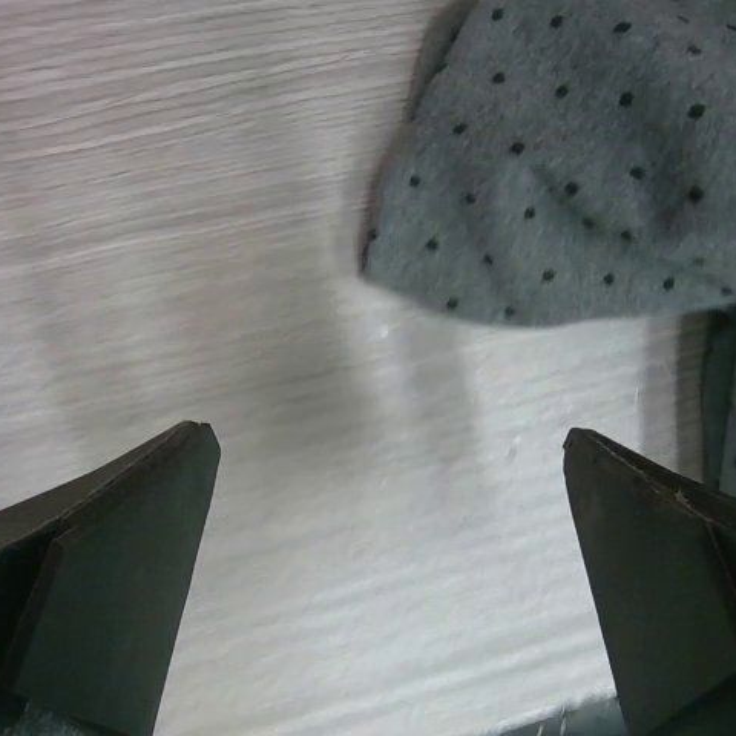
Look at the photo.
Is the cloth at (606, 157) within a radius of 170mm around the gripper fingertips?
Yes

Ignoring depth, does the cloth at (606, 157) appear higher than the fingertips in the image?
Yes

